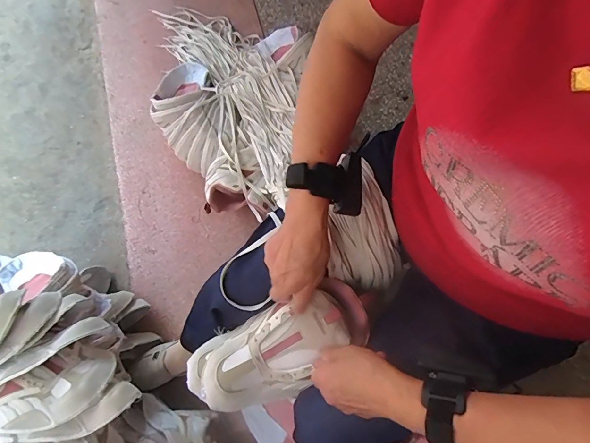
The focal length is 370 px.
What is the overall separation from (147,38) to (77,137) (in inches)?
15.63

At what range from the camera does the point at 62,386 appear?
527 millimetres

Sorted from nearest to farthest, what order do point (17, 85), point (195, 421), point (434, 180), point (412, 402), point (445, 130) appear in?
point (445, 130) → point (434, 180) → point (412, 402) → point (195, 421) → point (17, 85)

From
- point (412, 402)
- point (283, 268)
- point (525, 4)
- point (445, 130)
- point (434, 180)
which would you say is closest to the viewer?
point (525, 4)

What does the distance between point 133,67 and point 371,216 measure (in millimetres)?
1047

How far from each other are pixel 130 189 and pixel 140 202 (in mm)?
58

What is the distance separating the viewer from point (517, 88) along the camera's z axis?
20.4 cm

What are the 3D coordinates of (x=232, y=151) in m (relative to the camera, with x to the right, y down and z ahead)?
(-0.151, -0.168, 0.883)

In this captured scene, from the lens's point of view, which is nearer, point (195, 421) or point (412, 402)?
point (412, 402)

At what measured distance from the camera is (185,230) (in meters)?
0.97

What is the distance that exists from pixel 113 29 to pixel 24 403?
118.7cm

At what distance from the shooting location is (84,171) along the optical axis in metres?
1.10

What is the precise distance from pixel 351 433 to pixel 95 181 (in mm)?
993

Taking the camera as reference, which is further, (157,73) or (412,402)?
(157,73)

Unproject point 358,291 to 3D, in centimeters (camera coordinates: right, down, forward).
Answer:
(9.1, 10.0, 52.6)

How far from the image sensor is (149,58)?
1.18 m

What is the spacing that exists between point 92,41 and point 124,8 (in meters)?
0.17

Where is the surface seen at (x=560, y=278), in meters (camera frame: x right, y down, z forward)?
(0.161, 0.034, 0.222)

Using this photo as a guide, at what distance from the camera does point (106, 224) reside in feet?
3.40

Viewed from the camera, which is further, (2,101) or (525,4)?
(2,101)

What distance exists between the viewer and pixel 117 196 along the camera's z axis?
3.456 ft

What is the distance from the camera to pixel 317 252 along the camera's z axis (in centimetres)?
40.3

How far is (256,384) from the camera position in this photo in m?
0.47
